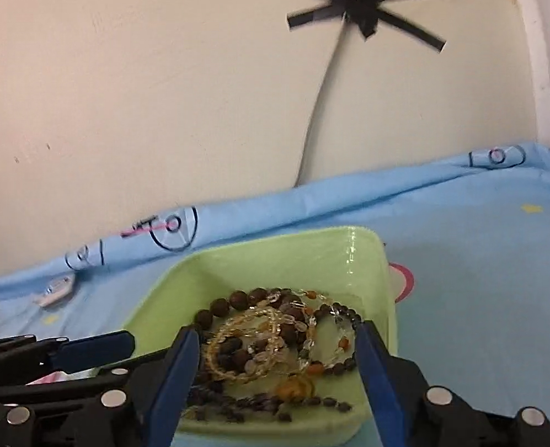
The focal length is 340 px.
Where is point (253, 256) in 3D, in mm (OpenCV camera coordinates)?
(-18, 27, 275)

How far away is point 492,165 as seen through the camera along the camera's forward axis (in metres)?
0.36

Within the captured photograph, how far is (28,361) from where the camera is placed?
5.17 inches

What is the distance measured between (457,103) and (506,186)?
0.425ft

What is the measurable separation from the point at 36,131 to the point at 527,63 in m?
0.72

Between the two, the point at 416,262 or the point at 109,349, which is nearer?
the point at 109,349

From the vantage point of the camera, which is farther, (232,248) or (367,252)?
(232,248)

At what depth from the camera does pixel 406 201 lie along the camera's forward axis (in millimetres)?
370

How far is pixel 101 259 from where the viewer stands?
17.02 inches

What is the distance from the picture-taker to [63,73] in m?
0.38

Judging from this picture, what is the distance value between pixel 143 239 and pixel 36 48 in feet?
1.12

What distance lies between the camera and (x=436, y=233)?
0.30m

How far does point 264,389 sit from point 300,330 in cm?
4.9

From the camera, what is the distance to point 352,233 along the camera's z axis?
0.787 feet

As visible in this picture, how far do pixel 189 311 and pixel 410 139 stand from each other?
1.083 feet

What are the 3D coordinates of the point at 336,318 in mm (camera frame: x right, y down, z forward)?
(42, 65, 225)

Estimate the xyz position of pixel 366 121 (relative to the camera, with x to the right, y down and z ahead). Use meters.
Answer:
(0.112, -0.128, 0.396)

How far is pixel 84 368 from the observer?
15.9cm

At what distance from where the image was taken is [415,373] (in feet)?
0.27

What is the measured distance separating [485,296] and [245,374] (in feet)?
0.57

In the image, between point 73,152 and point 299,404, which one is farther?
point 73,152

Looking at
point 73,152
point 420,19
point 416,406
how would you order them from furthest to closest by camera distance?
1. point 73,152
2. point 420,19
3. point 416,406

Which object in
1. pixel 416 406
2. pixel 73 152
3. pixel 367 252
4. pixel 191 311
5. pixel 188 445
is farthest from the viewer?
pixel 73 152
